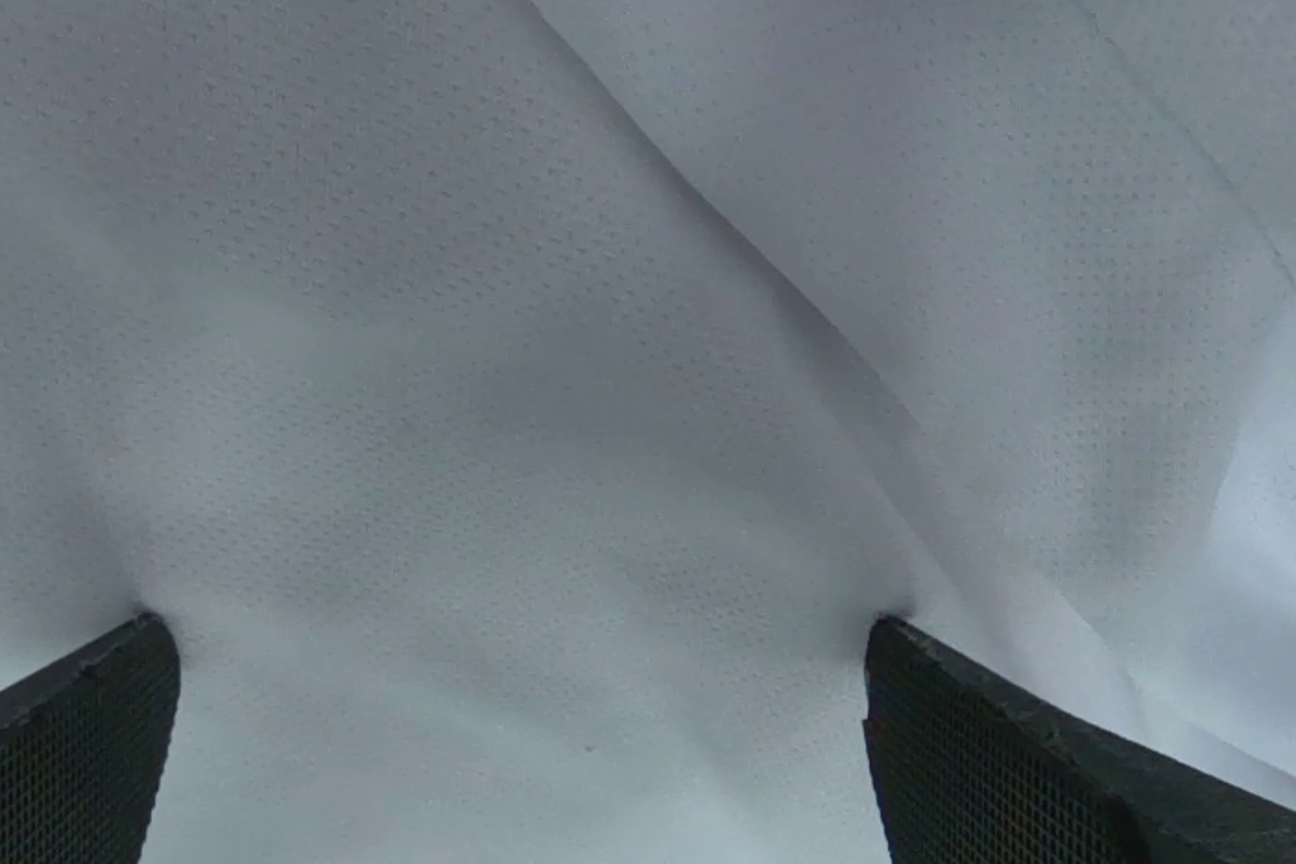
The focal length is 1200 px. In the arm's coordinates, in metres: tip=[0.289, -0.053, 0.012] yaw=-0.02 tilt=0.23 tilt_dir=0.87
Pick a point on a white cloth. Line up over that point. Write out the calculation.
White cloth: pixel (517, 253)
Where the gripper would land: (516, 636)
Offset right in the picture ≈ 0.000 m
Offset up in the picture ≈ 0.053 m
Picture right, in the arm's axes = (cos(yaw), sin(yaw)) = (cos(-0.02), sin(-0.02)) = (1.000, -0.020)
Picture up, in the arm's axes = (-sin(yaw), cos(yaw)) = (0.020, 1.000)
Move = offset right * picture right + offset up * picture up = 0.000 * (1.000, -0.020) + 0.053 * (0.020, 1.000) = (0.001, 0.053) m
Goal = tip + move = (0.289, -0.053) + (0.001, 0.053) = (0.290, 0.000) m
Length of the move = sqrt(0.001^2 + 0.053^2) = 0.053 m
Lined up to begin with (within 0.02 m)? 0.053 >= 0.02, so no
